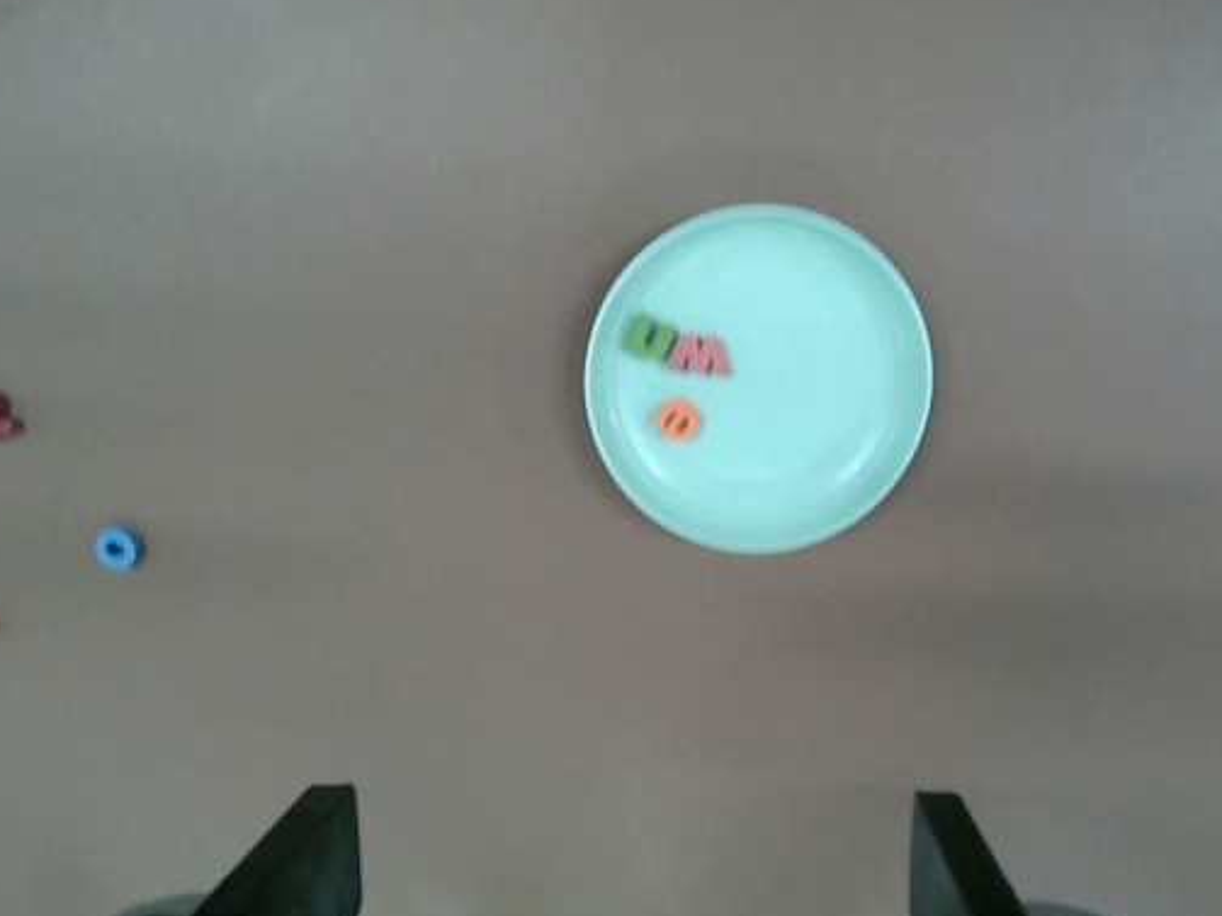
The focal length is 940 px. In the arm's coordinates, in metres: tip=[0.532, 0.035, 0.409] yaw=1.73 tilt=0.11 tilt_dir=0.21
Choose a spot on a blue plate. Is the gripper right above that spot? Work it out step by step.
Blue plate: at (761, 319)
Going straight down, the gripper lands at: (675, 418)
Error right in the image ≈ 0.051 m
Error up in the image ≈ 0.058 m
Image right, in the arm's axes = (cos(yaw), sin(yaw)) = (cos(1.73), sin(1.73)) = (-0.159, 0.987)
Image up, in the arm's axes = (-sin(yaw), cos(yaw)) = (-0.987, -0.159)
Move = error right × image right + error up × image up = 0.051 × (-0.159, 0.987) + 0.058 × (-0.987, -0.159) = (-0.065, 0.041) m
Goal = tip + move = (0.532, 0.035) + (-0.065, 0.041) = (0.467, 0.076) m
Distance to move = √((-0.065)² + 0.041²) = 0.077 m
Lined up (within 0.02 m)? 0.077 ≥ 0.02, so no
